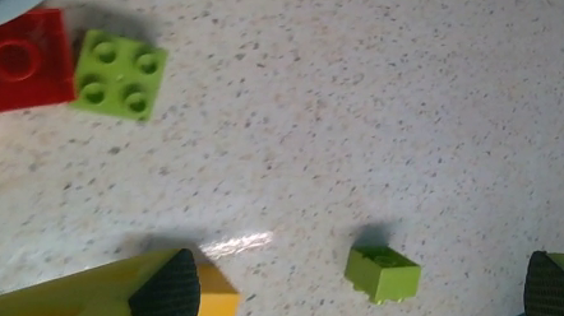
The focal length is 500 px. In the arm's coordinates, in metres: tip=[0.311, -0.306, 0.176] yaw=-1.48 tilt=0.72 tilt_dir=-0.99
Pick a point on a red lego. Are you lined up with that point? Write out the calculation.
Red lego: at (13, 66)
Going straight down, the gripper lands at: (139, 127)
Offset right in the picture ≈ -0.046 m
Offset up in the picture ≈ 0.033 m
Picture right, in the arm's axes = (cos(yaw), sin(yaw)) = (cos(-1.48), sin(-1.48)) = (0.091, -0.996)
Picture up, in the arm's axes = (-sin(yaw), cos(yaw)) = (0.996, 0.091)
Move = offset right · picture right + offset up · picture up = -0.046 · (0.091, -0.996) + 0.033 · (0.996, 0.091) = (0.029, 0.049) m
Goal = tip + move = (0.311, -0.306) + (0.029, 0.049) = (0.340, -0.257) m
Distance to move = √(0.029² + 0.049²) = 0.057 m
Lined up (within 0.02 m)? 0.057 ≥ 0.02, so no
